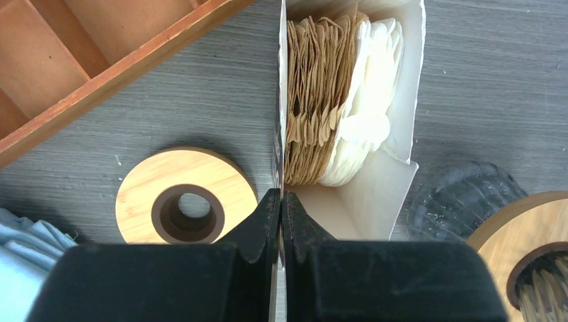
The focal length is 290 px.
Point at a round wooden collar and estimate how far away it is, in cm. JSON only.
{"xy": [180, 171], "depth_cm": 23.3}
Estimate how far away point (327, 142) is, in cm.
15.5
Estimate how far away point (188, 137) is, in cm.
25.1
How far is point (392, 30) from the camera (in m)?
0.135
